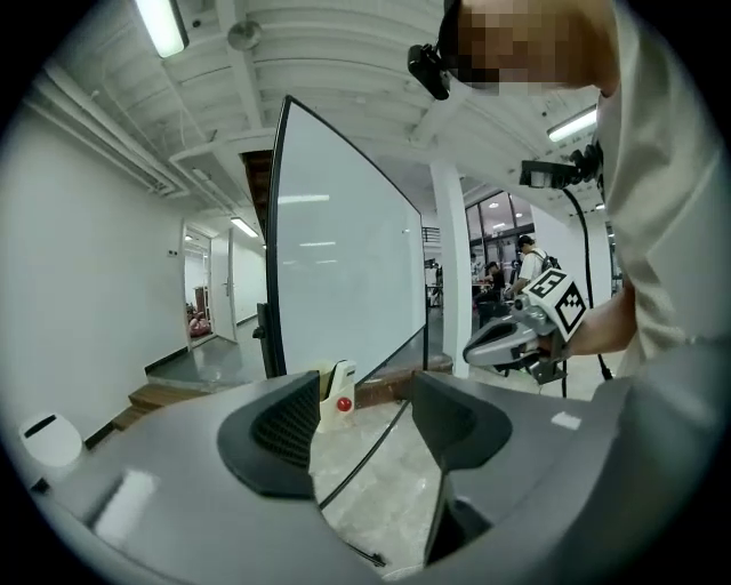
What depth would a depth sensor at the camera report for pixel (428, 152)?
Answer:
1.62 metres
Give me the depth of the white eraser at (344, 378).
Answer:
0.35 metres
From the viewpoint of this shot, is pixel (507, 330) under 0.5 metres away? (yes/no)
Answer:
Yes
